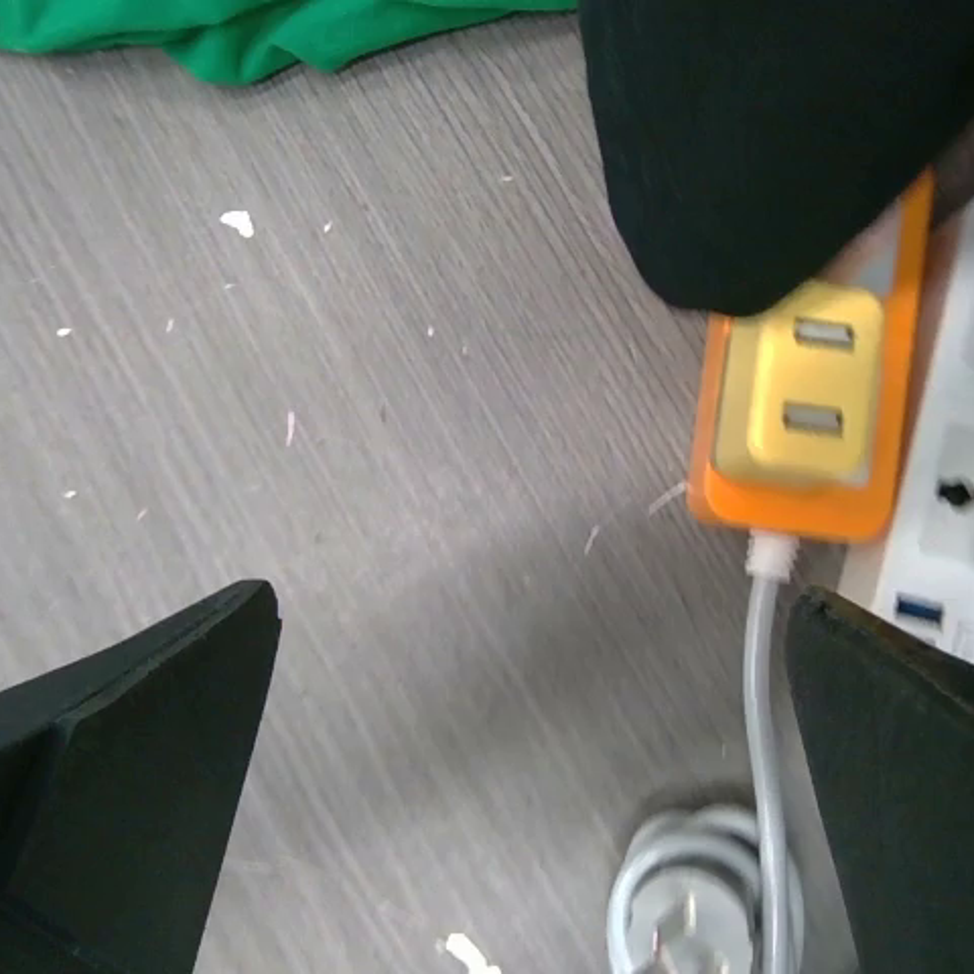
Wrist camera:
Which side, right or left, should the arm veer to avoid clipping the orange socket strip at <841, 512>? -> left
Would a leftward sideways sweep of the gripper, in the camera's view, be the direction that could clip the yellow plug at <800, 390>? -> no
